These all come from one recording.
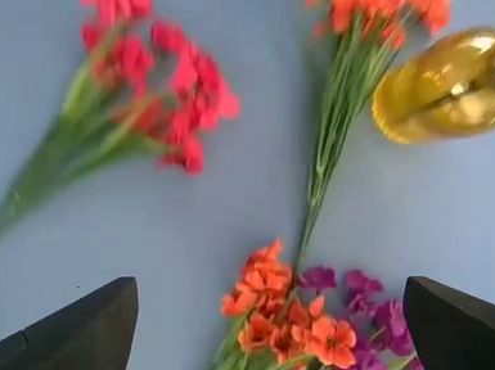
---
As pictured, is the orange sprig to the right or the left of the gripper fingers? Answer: Right.
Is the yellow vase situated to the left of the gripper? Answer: No.
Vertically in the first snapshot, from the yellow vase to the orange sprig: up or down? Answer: Down.
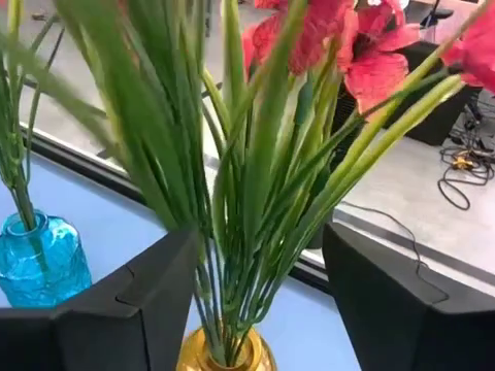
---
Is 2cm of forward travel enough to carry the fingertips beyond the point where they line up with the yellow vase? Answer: No.
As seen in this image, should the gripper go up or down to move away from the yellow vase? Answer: Up.
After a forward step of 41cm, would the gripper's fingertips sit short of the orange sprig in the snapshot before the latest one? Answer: No.
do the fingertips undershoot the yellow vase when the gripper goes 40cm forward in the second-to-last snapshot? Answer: No.
